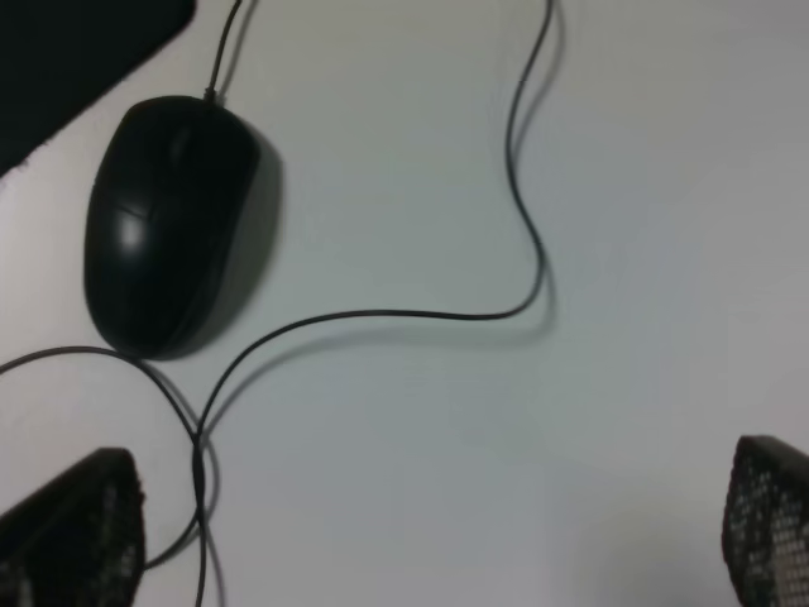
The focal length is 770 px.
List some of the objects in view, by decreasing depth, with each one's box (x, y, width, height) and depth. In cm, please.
- black mouse pad: [0, 0, 195, 176]; 34.9 cm
- black computer mouse: [85, 96, 175, 263]; 31.4 cm

